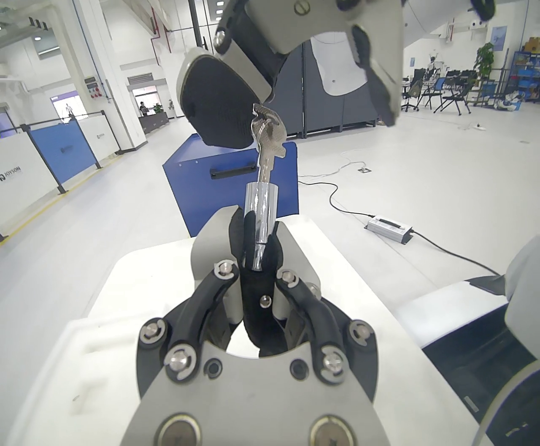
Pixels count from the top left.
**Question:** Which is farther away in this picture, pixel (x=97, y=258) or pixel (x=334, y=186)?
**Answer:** Looks like pixel (x=334, y=186).

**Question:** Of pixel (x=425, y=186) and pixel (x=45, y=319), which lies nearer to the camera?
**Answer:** Pixel (x=45, y=319) is closer to the camera.

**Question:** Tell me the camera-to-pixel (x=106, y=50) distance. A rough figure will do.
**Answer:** It's 416 cm away.

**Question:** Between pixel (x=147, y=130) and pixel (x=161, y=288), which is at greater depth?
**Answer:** Pixel (x=147, y=130) is the more distant one.

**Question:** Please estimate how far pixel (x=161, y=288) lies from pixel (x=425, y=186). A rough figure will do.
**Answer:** Around 247 cm, point to point.

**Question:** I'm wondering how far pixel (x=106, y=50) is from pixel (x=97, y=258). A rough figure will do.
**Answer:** approx 533 cm

